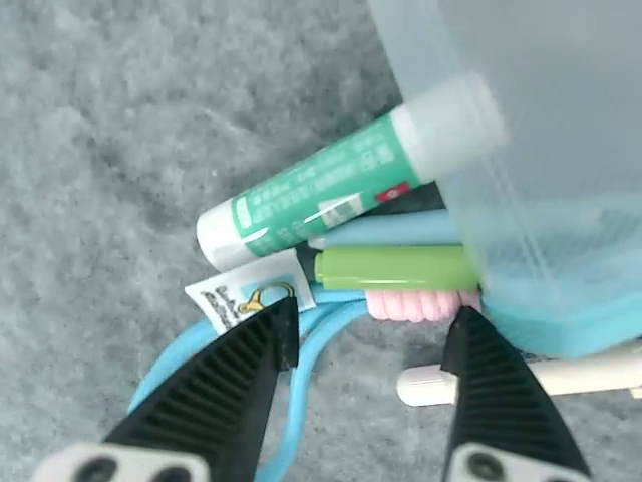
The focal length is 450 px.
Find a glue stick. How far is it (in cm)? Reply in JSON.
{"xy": [341, 192], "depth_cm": 11.8}
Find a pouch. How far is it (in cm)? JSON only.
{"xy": [532, 151], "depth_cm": 11.6}
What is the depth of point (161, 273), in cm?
15.6
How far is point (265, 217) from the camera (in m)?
0.126
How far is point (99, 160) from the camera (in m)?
0.149
